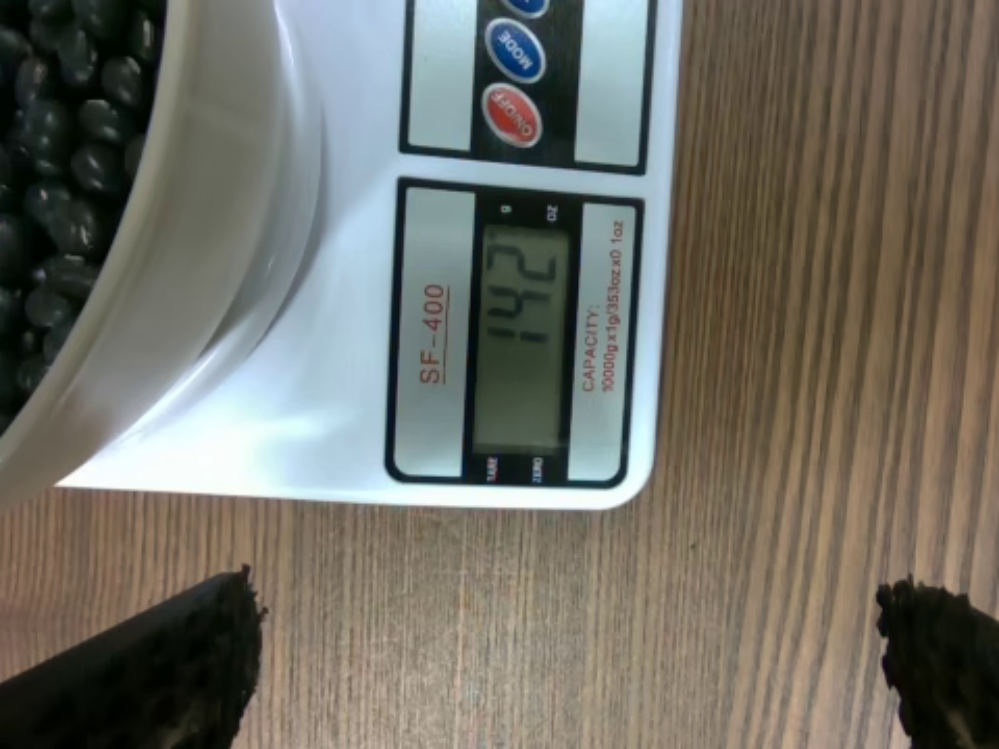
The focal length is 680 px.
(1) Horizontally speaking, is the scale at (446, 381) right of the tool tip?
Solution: nope
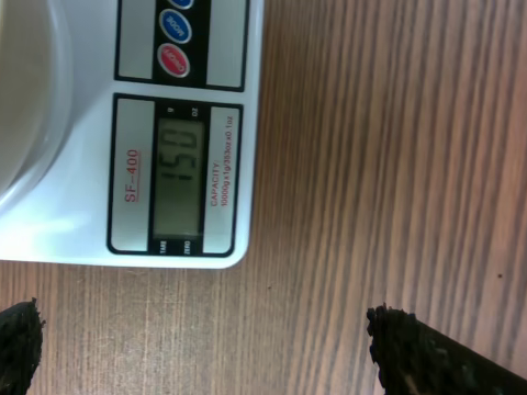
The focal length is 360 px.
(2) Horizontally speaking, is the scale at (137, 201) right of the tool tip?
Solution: nope
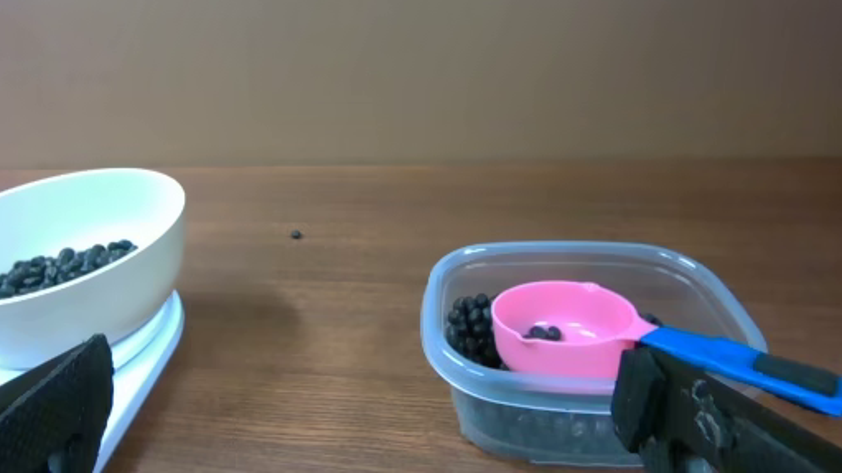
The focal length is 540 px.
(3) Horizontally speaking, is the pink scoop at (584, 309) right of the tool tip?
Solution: yep
